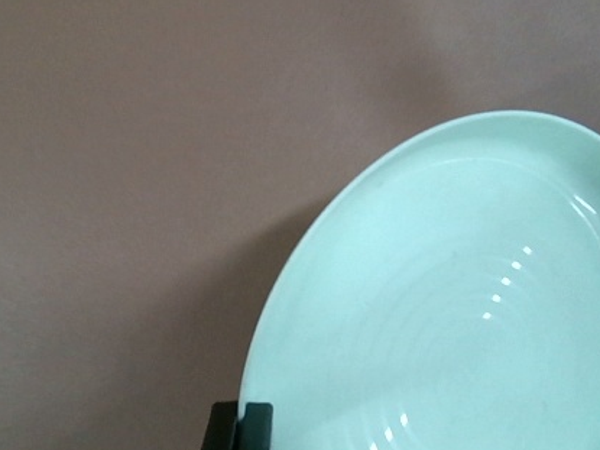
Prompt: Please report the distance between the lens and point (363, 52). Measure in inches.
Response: Looks like 10.7in.

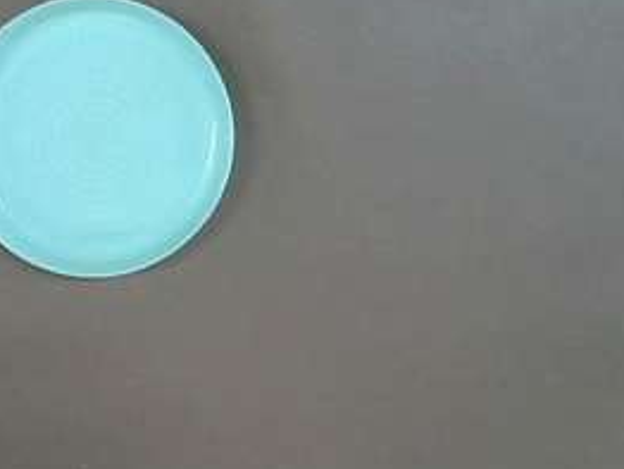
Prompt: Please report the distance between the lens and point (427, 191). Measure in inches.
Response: Looks like 24.9in.

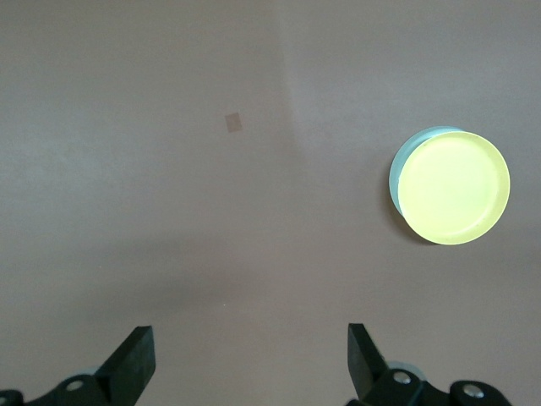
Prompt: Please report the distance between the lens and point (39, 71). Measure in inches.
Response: Looks like 21.3in.

